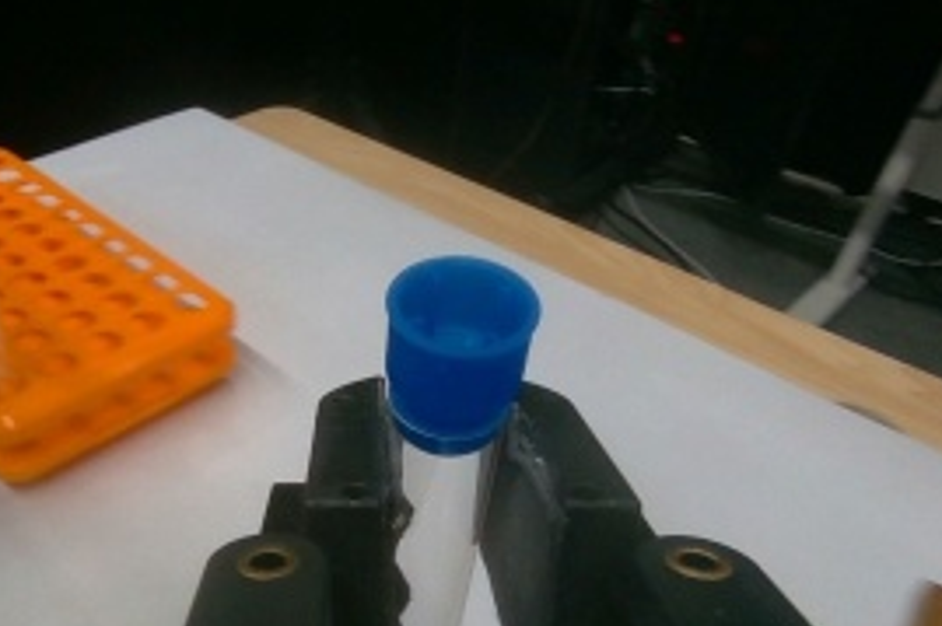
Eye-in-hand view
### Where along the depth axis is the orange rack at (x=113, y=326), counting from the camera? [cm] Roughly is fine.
approx. 34 centimetres

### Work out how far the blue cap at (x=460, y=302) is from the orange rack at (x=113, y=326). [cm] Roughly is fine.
approx. 29 centimetres

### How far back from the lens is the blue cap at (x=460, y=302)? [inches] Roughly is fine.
approx. 3 inches

